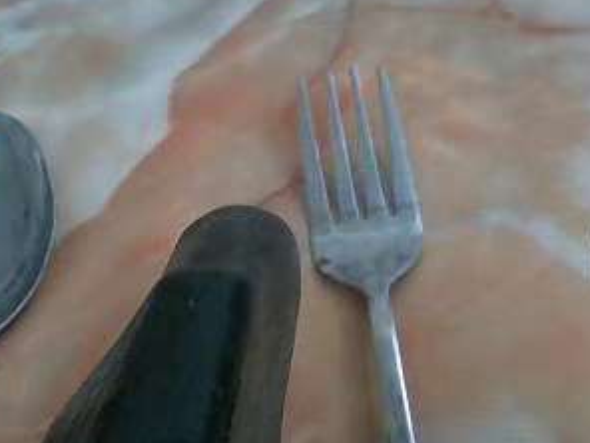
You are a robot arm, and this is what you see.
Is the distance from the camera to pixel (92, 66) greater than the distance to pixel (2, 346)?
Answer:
Yes
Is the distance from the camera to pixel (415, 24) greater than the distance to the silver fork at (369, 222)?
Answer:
Yes
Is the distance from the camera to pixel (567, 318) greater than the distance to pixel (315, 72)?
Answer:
No
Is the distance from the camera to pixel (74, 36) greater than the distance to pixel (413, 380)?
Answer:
Yes
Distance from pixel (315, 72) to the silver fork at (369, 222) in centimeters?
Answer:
5.6 centimetres
